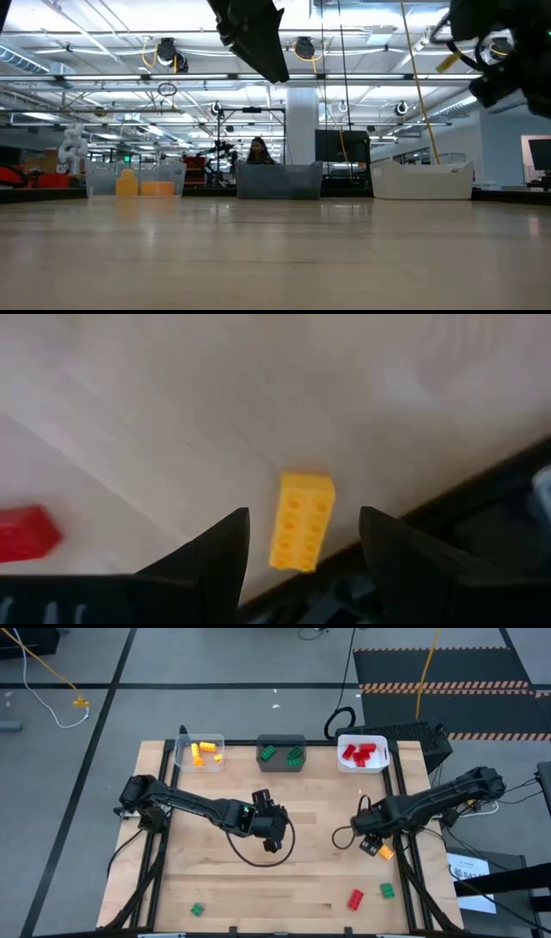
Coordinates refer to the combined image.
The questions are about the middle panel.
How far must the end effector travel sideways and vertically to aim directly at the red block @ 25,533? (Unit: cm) Left: 17.5cm, then down: 4.6cm
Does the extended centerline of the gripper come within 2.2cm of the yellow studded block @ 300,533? Nope
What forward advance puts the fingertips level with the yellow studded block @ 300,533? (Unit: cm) Around 5.3cm
